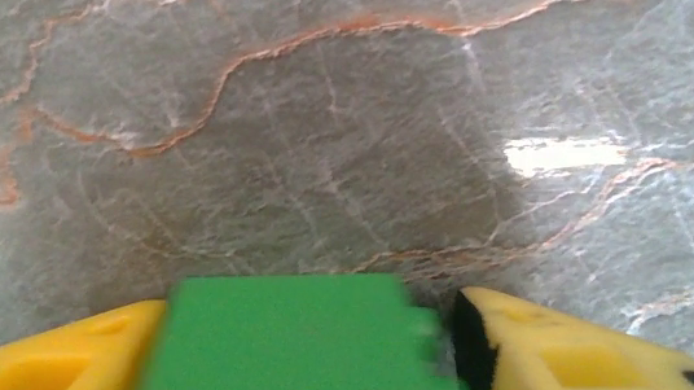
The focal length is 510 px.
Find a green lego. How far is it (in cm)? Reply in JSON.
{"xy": [271, 356], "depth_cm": 6.9}
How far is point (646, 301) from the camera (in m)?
0.093
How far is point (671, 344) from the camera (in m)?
0.096
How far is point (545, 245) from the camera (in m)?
0.089
